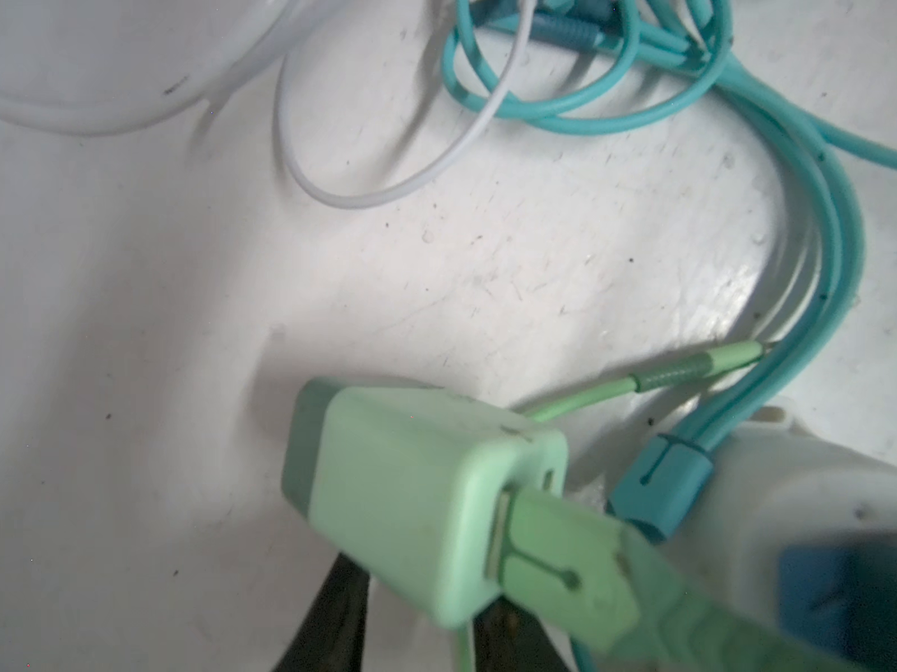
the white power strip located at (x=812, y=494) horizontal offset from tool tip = 3.2 inches to the right
